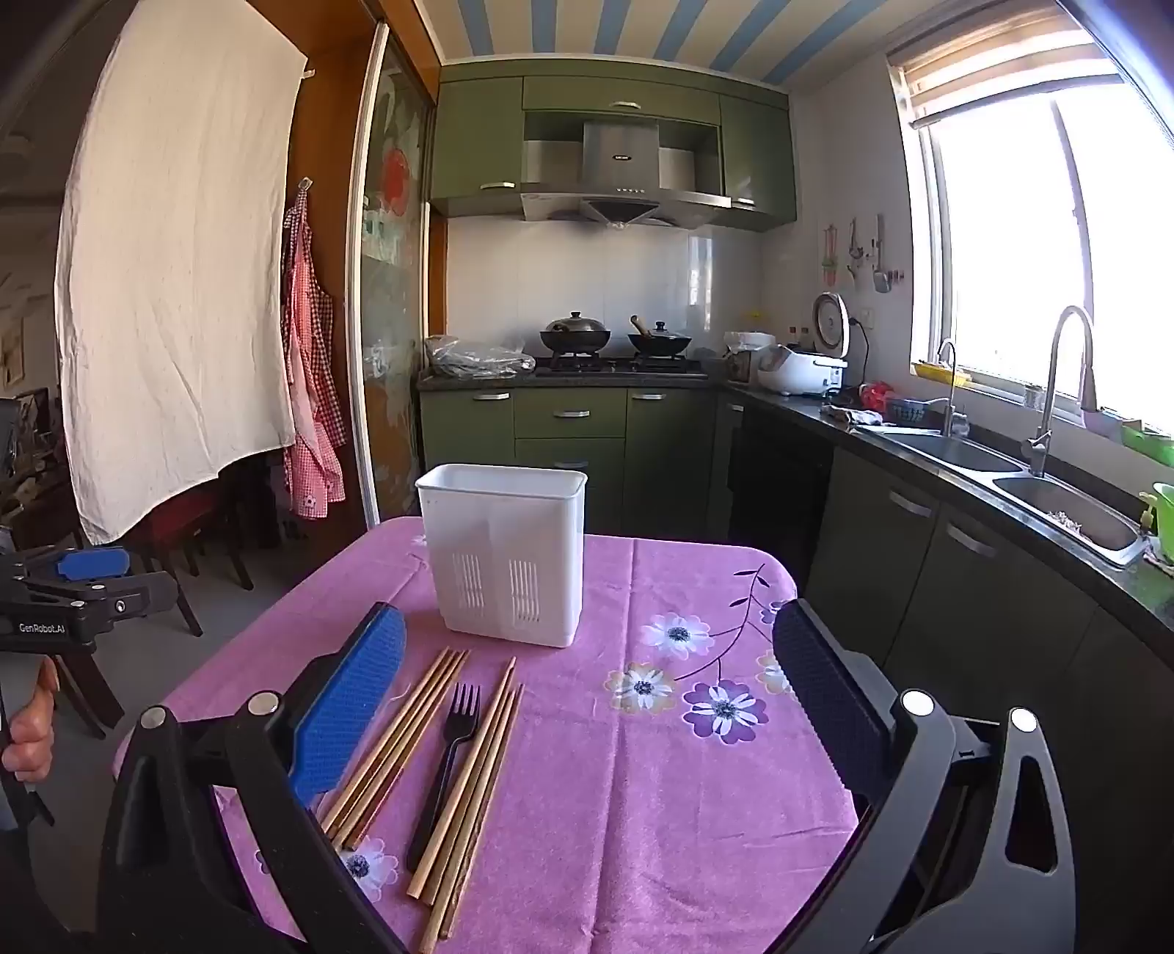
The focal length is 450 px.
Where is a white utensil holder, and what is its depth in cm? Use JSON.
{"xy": [507, 557], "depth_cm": 37.9}
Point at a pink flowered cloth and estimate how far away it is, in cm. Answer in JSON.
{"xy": [660, 792], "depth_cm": 25.7}
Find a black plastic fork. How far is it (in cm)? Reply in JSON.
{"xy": [447, 756], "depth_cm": 27.7}
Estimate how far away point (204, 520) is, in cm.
138.2
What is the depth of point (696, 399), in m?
1.886
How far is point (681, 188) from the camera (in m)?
2.040
